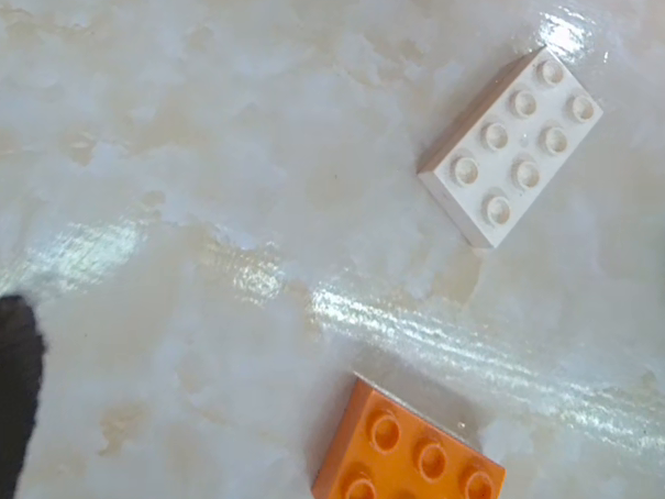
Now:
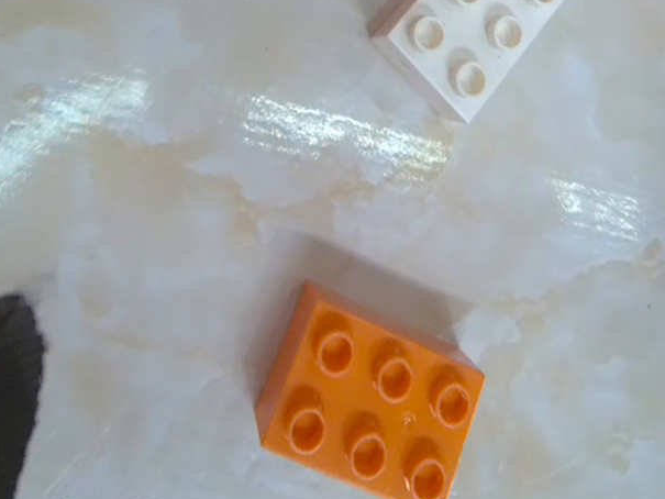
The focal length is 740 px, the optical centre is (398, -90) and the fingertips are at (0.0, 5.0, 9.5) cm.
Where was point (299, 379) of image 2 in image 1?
[354, 456]
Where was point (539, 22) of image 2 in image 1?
[552, 169]
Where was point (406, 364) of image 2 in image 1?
[441, 450]
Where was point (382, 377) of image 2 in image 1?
[422, 461]
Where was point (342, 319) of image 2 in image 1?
[391, 406]
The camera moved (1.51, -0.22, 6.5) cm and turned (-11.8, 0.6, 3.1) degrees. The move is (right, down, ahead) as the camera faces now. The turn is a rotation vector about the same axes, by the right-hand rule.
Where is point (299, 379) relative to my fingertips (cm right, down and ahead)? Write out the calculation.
Match in image 1: (354, 456)
Lens distortion: small
Corrected for the turn = (354, 456) rotated by (11.8, -0.6, -3.1) degrees = (374, 251)
Parallax in y = 251 − 379 = -128 px
Pixels from centre = 251 − (-90) = 341 px
Depth = (focal length × move down − pixels from centre × move ahead) / parallax = (740 × (-0.22) − 341 × 6.5) / (-128) = (-162.8 − 2216.5) / (-128) = -2379.3 / (-128) = 18.6 cm
Right of the camera ≈ -2.5 cm
Down from the camera ≈ 11.1 cm
Offset = (right, down, depth) − fingertips = (-2.5, 11.1, 18.6) − (0.0, 5.0, 9.5) = (-2.5, 6.1, 9.1) cm
Is that point where the fingertips would close? no
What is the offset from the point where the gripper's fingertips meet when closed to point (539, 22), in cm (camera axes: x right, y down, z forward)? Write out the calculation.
Match in image 1: (552, 169)
Lens distortion: small, but non-square pixels can throw off triangulation
Depth by eye ≈ 20.9 cm
Right of the camera ≈ 4.0 cm
Down from the camera ≈ 3.0 cm
Offset = (right, down, depth) − fingertips = (4.0, 3.0, 20.9) − (0.0, 5.0, 9.5) = (4.0, -2.0, 11.4) cm
Is that point where the fingertips would close? no
